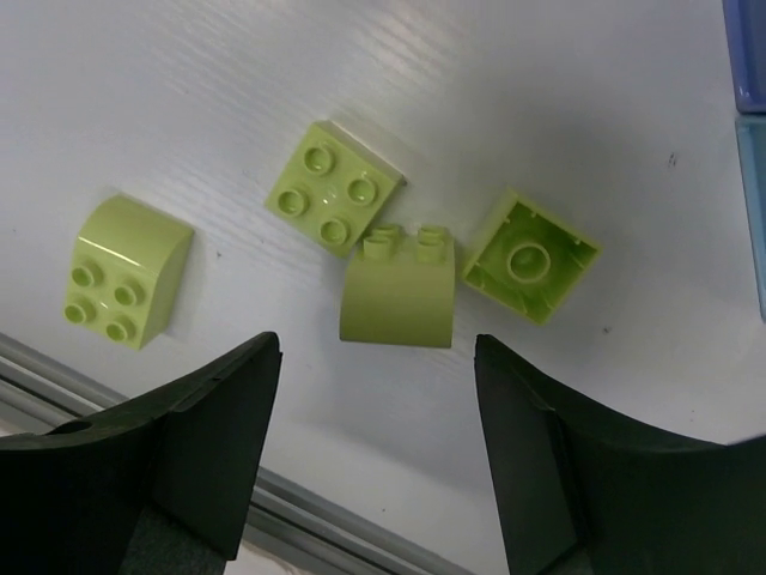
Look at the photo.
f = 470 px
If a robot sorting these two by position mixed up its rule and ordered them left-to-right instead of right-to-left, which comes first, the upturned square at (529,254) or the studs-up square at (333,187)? the studs-up square
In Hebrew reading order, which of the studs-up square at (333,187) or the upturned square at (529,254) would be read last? the studs-up square
